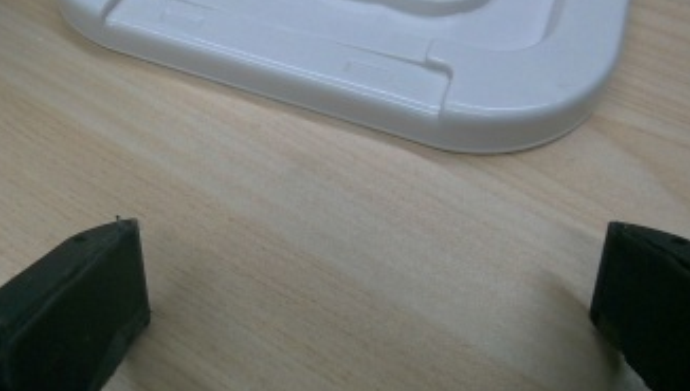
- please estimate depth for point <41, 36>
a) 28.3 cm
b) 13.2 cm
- b) 13.2 cm
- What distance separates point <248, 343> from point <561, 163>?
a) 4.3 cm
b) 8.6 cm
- b) 8.6 cm
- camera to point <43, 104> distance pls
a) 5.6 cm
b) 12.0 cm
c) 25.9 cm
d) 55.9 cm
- b) 12.0 cm
